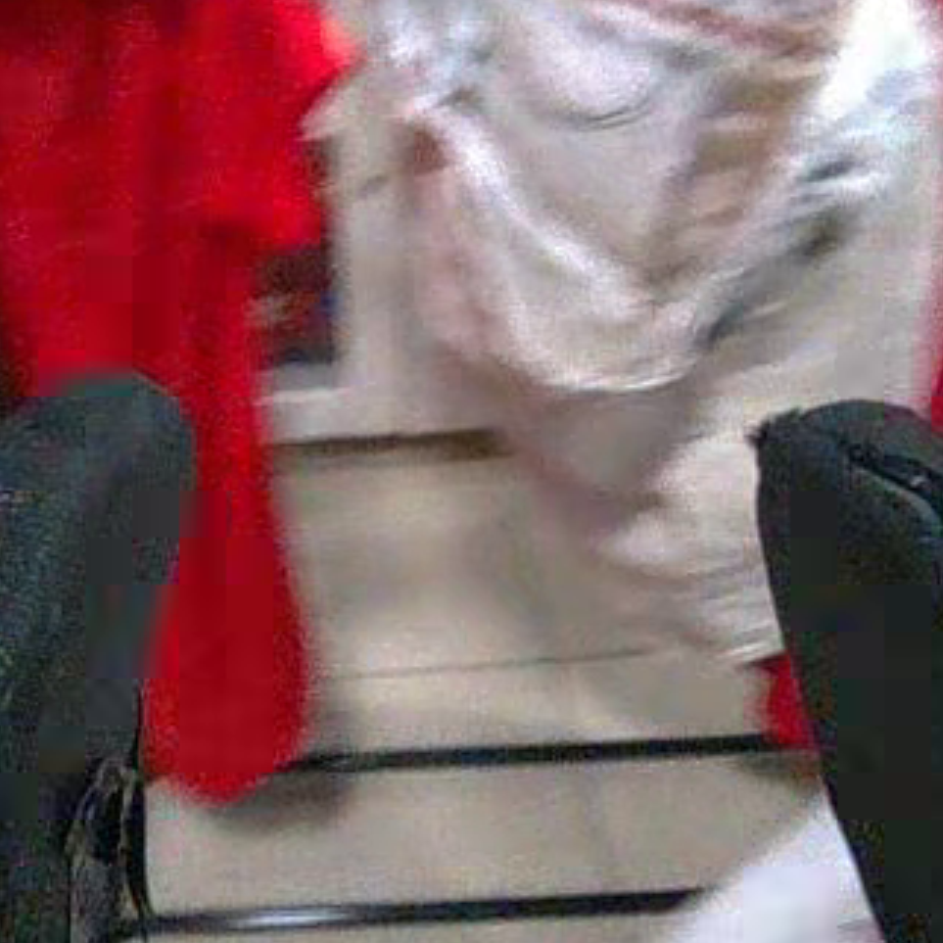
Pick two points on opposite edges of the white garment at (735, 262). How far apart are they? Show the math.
True size ≈ 28.4 cm
Opposite edges: (416, 151), (938, 333)
Apparent size = √((938 − 416)² + (333 − 151)²) = 553 px
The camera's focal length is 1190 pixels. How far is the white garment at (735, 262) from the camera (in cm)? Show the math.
Depth = focal length × true size ÷ apparent size = 1190 × 28.4 ÷ 553 = 61.1 cm
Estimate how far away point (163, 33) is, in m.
0.522
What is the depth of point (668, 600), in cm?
73.0
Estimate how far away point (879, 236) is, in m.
0.552
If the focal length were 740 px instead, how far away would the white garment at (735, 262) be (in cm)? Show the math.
Depth = focal length × true size ÷ apparent size = 740 × 28.4 ÷ 553 = 38.0 cm
